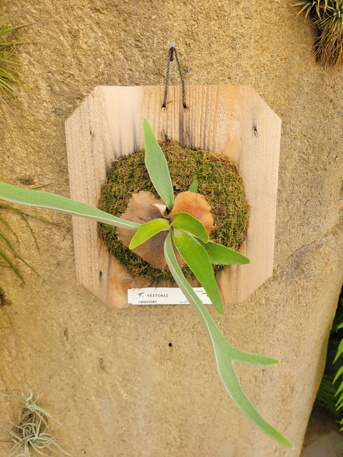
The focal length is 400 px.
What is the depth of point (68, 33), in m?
0.602
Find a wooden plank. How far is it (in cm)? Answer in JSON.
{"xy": [191, 128], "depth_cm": 51.3}
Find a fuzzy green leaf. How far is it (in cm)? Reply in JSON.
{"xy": [224, 351], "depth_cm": 42.7}
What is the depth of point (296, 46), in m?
0.652
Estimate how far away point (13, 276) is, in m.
0.695
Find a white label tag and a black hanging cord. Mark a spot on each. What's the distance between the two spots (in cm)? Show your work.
White label tag: at (163, 295), depth: about 57.3 cm
Black hanging cord: at (170, 59), depth: about 50.3 cm
Difference in the image plane: about 31.1 cm
Depth difference = 57.3 - 50.3 = 7.0 cm
Total distance = sqrt(difference in the image plane^2 + depth difference^2) = sqrt(31.1^2 + 7.0^2) = 31.9 cm
